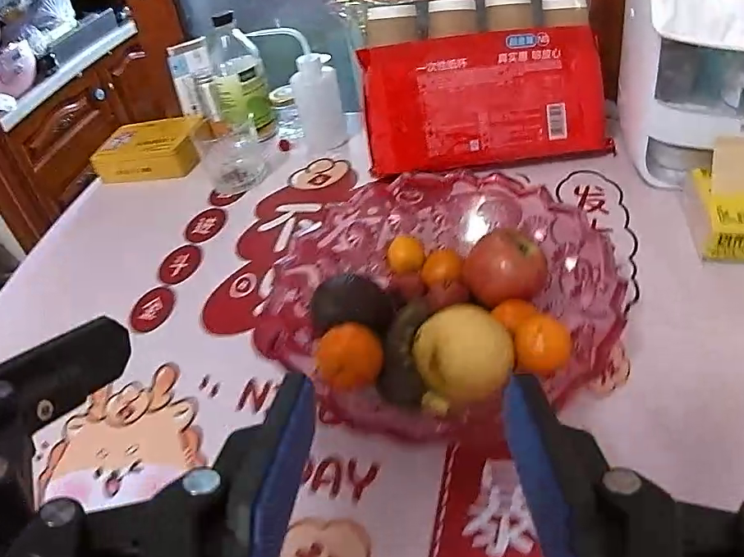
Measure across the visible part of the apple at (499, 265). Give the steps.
Physical size ~ 6.3 cm
Opposite edges: (477, 243), (532, 298)
Size in pixels = sqrt((532 - 477)**2 + (298 - 243)**2) = 78 px
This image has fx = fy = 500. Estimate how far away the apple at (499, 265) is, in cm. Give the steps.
Distance from the camera = focal length * physical size / size in pixels = 500 * 6.3 / 78 = 40.4 cm
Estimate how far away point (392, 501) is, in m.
0.319
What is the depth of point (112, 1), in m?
1.609
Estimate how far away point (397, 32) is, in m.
0.503
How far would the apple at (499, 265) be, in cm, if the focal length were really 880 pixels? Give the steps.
Distance from the camera = focal length * physical size / size in pixels = 880 * 6.3 / 78 = 71.1 cm
